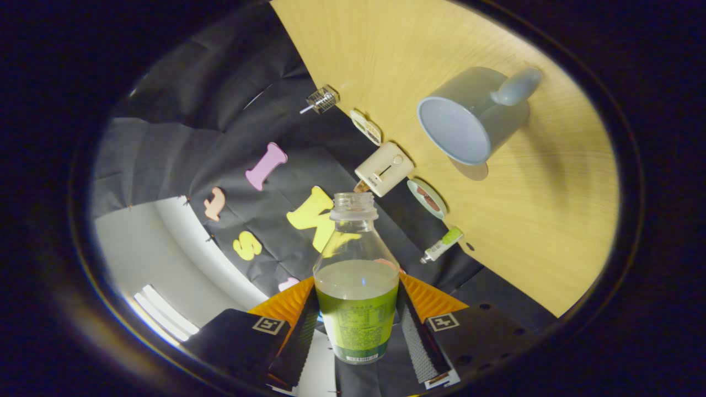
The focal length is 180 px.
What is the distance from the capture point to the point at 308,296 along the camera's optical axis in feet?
0.339

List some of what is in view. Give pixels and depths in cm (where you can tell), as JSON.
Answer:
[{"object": "pale greenish juice", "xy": [356, 278], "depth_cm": 10.2}, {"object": "wooden table", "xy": [540, 231]}, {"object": "green label", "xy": [359, 321], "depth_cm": 9.7}]

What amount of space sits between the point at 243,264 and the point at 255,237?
30.3 cm

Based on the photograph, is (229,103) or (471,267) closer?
(229,103)

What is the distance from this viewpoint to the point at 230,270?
104.5cm

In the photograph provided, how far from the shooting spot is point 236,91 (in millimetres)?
601

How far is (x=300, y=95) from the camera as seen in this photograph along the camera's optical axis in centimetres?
77.2

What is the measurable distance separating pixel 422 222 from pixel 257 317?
3.021ft

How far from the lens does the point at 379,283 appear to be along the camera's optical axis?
4.04 inches

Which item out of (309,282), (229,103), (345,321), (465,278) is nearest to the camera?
(345,321)

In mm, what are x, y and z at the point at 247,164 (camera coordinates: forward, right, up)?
(881, -653, 254)

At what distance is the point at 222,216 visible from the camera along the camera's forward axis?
0.915 meters

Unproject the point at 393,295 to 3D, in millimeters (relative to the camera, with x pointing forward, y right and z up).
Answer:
(109, 25, -77)

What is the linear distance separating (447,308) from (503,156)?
252mm

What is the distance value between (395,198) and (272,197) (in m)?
0.655

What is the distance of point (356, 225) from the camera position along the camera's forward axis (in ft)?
0.379

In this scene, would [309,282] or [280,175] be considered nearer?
[309,282]

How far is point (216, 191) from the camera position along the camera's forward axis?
0.893 m
